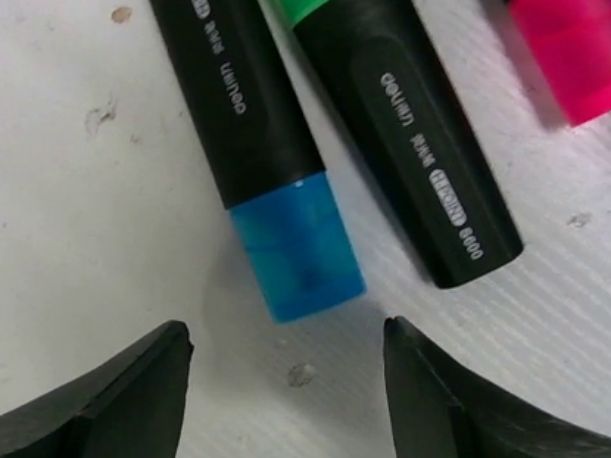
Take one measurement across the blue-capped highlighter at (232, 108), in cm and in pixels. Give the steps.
Physical size ≈ 2.6 cm
Endpoints: (195, 123), (291, 87)
Size in the image = √((291 − 195)² + (123 − 87)²) = 103 px
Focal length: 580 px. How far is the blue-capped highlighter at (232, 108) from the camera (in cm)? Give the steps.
Depth = focal length × physical size ÷ size in the image = 580 × 2.6 ÷ 103 = 14.6 cm
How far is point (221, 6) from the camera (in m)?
0.138
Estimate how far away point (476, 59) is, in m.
0.142
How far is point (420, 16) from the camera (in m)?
0.136
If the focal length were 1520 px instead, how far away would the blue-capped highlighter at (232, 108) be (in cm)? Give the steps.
Depth = focal length × physical size ÷ size in the image = 1520 × 2.6 ÷ 103 = 38.4 cm
